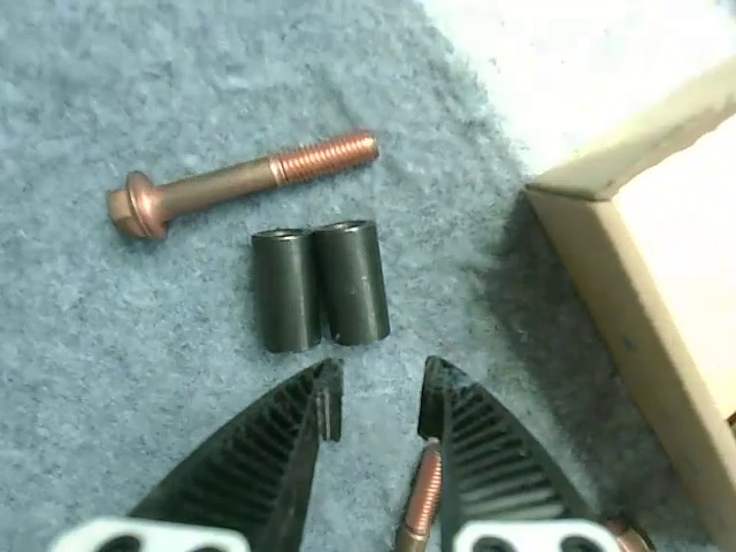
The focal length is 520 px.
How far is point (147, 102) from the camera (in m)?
0.149
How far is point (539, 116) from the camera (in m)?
0.153
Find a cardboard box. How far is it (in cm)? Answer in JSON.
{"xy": [621, 289], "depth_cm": 12.2}
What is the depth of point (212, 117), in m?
0.150
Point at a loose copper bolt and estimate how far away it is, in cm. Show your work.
Position in the image: (243, 183)
Opposite edges: (109, 212), (355, 167)
Size in the image = sqrt((355 - 109)**2 + (212 - 167)**2) = 250 px
Real size ~ 6.9 cm
Depth = focal length * real size / size in the image = 520 * 6.9 / 250 = 14.4 cm
